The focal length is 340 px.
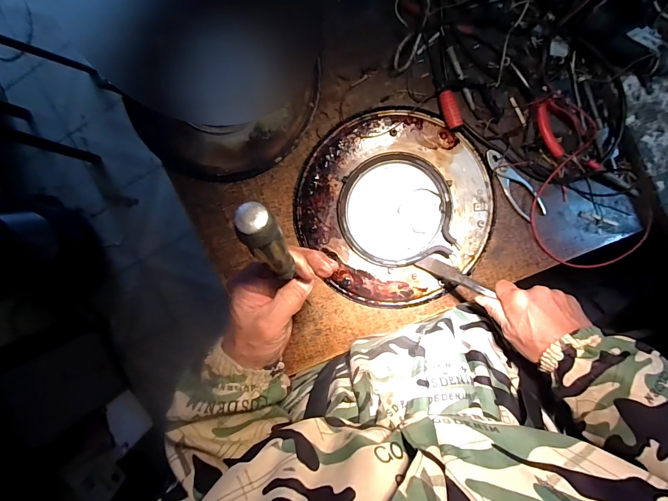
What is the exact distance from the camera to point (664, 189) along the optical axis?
48.5 centimetres

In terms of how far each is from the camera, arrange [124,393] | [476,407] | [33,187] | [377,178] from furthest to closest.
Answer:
[124,393] > [33,187] > [377,178] > [476,407]

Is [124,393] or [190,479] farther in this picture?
[124,393]

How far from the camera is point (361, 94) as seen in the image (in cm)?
52.4

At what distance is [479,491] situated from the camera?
0.664 ft

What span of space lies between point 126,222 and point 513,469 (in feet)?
4.915

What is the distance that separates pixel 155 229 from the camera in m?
1.419

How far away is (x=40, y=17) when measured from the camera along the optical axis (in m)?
1.235

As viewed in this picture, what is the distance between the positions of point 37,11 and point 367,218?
1.553 m

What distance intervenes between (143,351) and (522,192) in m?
1.473

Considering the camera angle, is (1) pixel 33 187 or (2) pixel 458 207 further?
(1) pixel 33 187

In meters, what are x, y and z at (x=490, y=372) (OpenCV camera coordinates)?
(0.189, 0.147, 0.415)

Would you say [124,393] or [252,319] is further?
[124,393]

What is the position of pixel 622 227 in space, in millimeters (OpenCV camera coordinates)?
(441, -35, 526)

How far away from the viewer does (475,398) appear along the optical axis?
36.9cm

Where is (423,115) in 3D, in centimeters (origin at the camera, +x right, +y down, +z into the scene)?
(13.4, -20.1, 51.3)

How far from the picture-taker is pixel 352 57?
1.705ft

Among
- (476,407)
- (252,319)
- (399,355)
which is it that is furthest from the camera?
(399,355)

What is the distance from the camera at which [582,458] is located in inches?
9.18

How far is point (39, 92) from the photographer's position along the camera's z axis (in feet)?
4.111

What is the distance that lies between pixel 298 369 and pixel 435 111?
1.525 feet

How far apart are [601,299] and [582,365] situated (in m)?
0.893

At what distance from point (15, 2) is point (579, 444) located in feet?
6.281
